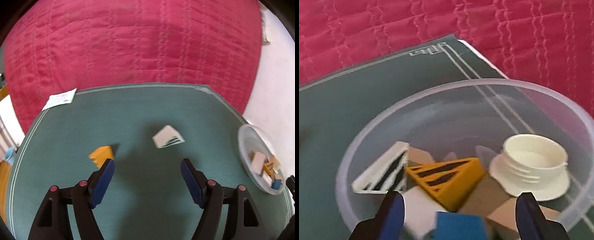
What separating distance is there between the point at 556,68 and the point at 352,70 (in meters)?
0.548

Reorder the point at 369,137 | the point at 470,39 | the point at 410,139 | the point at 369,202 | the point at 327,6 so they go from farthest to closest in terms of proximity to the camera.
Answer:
the point at 470,39 > the point at 327,6 > the point at 410,139 > the point at 369,137 > the point at 369,202

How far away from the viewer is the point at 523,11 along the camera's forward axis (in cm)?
62.3

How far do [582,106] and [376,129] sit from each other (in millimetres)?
738

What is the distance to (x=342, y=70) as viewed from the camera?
1.955ft

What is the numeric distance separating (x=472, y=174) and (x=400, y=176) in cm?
5.7

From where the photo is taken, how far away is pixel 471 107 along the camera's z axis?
1.010 ft

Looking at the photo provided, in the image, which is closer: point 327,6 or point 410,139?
point 410,139

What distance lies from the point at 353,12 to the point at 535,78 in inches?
19.90

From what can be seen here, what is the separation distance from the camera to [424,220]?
17.3 cm

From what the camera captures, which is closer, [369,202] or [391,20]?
[369,202]

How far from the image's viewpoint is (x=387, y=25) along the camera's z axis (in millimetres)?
586

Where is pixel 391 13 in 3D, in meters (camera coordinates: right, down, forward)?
(-0.131, -0.249, 0.576)

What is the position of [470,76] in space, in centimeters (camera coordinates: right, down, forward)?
(3.7, -6.9, 41.4)

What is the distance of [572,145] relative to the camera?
0.230 meters

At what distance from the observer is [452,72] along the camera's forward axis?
435 millimetres

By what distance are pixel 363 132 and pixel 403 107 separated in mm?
56

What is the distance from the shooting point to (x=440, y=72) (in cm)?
45.0

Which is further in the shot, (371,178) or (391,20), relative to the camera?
(391,20)

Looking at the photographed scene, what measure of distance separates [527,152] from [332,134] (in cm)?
27.0

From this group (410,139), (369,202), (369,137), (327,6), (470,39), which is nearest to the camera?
(369,202)

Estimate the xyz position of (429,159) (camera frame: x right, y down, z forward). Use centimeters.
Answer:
(-1.6, 3.6, 23.7)

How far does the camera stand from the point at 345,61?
23.63 inches
